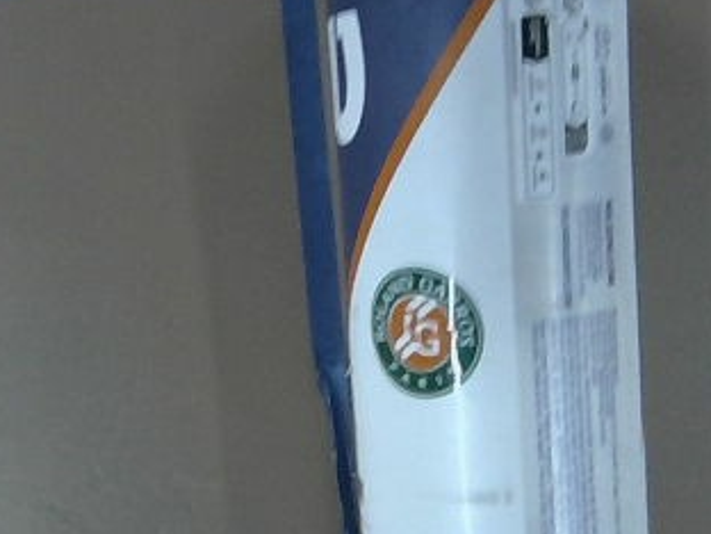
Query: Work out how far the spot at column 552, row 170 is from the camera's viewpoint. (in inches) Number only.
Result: 9.1
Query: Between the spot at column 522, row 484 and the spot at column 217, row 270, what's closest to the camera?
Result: spot at column 522, row 484
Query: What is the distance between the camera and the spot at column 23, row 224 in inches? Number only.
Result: 11.9
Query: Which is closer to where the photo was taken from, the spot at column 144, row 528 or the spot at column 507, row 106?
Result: spot at column 507, row 106
